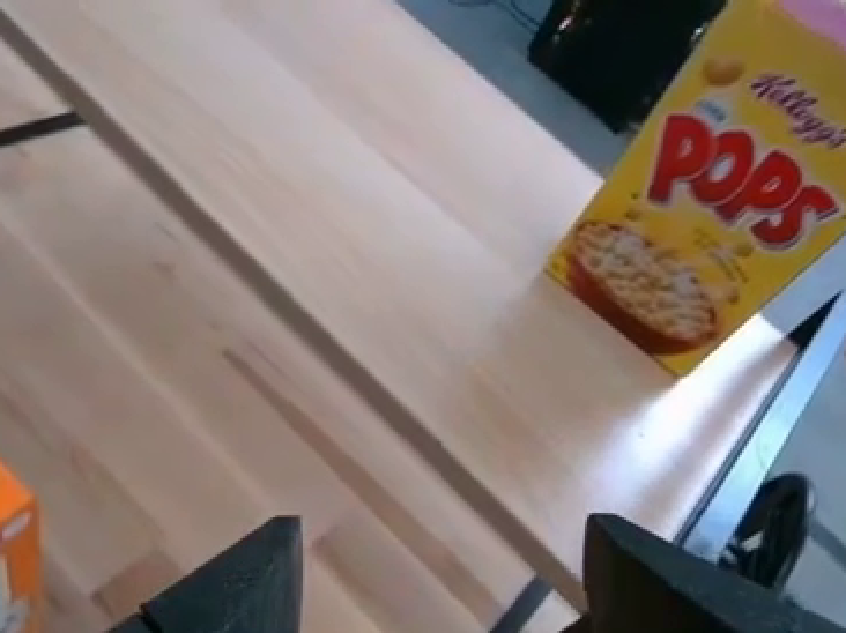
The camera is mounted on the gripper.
Question: My fingers vs the single yellow box at column 757, row 172: how far apart, left to right? A rough figure will do. Say it as you would aloud.
Answer: One hundred ten millimetres right

Question: what's the forward distance to the single yellow box at column 757, row 172 from the fingertips along the tool axis
A rough figure will do. Say it as you would aloud.
Answer: One hundred fifty-seven millimetres

Question: In the wrist camera's image, what's the vertical gap between the single yellow box at column 757, row 172 and the gripper's pointing direction? A rough figure will do. Say it as you would aloud.
Answer: Forty-six millimetres up

